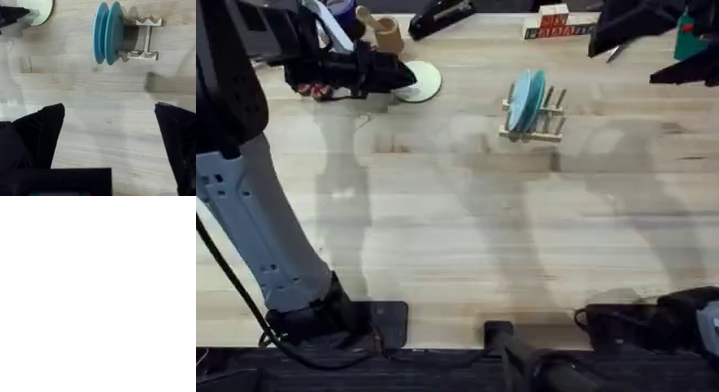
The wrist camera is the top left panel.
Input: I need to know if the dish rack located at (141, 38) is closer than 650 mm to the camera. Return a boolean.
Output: True
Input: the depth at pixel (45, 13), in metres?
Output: Approximately 0.504 m.
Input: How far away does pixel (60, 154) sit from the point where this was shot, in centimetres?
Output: About 56.7 cm from the camera.
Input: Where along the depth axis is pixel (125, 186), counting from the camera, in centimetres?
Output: Approximately 49.3 cm.
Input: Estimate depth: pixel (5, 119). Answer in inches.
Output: I'd say 25.3 in.
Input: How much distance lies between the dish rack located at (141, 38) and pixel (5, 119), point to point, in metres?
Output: The distance is about 0.486 m.
